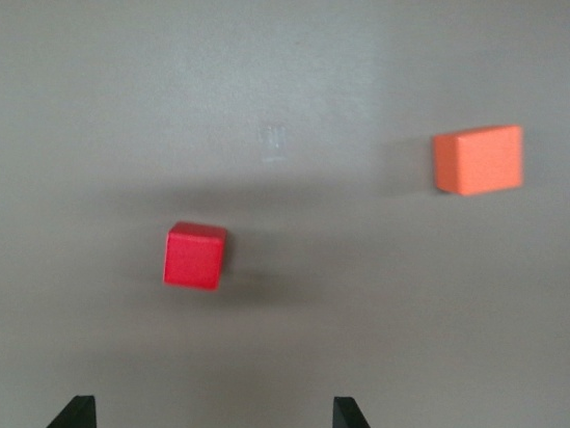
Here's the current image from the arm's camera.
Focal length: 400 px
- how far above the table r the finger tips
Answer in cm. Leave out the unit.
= 24.2
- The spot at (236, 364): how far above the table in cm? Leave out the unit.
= 0.0
